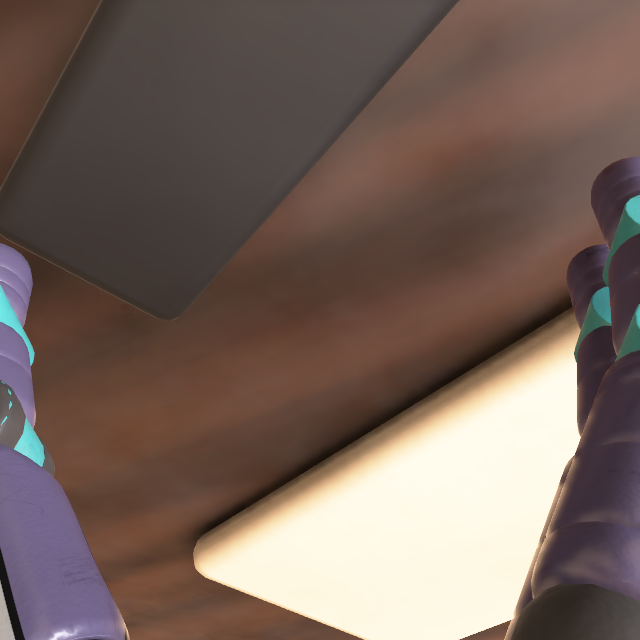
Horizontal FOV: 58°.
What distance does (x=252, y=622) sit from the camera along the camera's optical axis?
0.293 meters

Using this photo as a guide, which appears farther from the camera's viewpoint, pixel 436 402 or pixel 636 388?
pixel 436 402

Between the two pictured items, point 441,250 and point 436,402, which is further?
point 436,402

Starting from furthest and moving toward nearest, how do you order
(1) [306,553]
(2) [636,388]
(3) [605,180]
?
(1) [306,553], (3) [605,180], (2) [636,388]

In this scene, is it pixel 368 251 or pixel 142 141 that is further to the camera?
pixel 368 251

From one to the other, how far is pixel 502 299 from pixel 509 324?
1.0 cm

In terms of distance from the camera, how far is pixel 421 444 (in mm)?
176

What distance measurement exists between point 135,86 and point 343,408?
0.116 metres

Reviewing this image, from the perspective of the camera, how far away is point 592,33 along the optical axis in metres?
0.117

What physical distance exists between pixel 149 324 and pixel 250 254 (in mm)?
38

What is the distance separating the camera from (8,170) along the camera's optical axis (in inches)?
5.17

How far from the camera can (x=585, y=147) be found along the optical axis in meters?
0.133

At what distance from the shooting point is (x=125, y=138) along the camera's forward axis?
115mm

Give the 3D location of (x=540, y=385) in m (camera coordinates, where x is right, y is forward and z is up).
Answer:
(0.060, 0.159, -0.018)

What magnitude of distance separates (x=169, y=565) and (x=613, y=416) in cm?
23.3

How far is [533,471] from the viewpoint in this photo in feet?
0.607

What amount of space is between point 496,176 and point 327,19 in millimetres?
56

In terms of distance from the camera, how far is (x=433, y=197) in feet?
0.459

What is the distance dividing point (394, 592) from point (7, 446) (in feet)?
0.659

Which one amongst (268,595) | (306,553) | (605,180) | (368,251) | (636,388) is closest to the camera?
(636,388)

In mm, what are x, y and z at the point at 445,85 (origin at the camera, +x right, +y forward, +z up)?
(27, 123, 50)

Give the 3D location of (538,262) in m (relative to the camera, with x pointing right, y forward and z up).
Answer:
(0.058, 0.154, 0.015)

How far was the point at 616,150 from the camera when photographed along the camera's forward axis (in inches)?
5.27
